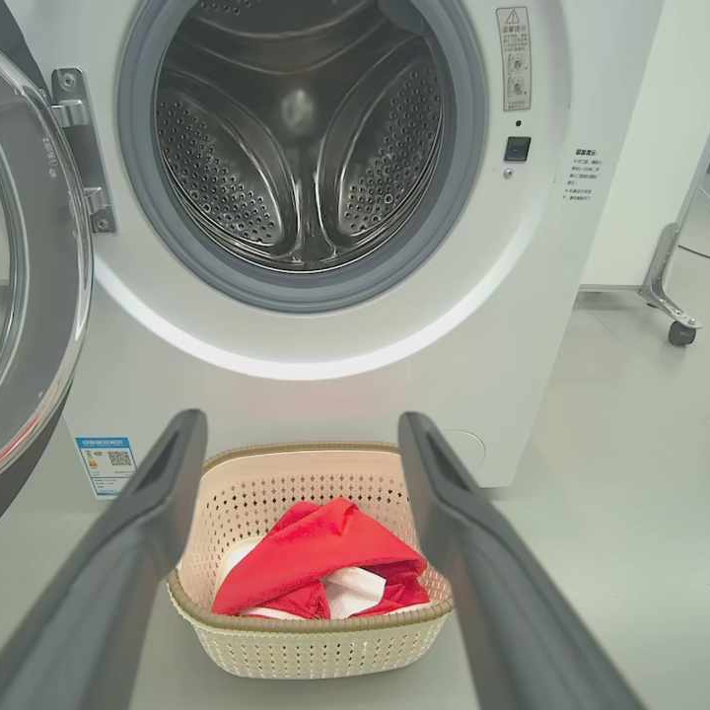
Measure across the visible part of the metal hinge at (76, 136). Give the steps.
True size ≈ 13.9 cm
Opposite edges: (63, 68), (96, 232)
Size in the image = √((96 - 63)² + (232 - 68)²) = 167 px
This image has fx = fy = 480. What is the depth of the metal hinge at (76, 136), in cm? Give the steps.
Distance from the camera = focal length × true size / size in the image = 480 × 13.9 / 167 = 40.0 cm
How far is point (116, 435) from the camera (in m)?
0.573
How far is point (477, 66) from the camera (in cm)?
39.2
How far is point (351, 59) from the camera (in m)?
0.675
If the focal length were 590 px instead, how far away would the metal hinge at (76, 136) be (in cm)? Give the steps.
Distance from the camera = focal length × true size / size in the image = 590 × 13.9 / 167 = 49.1 cm
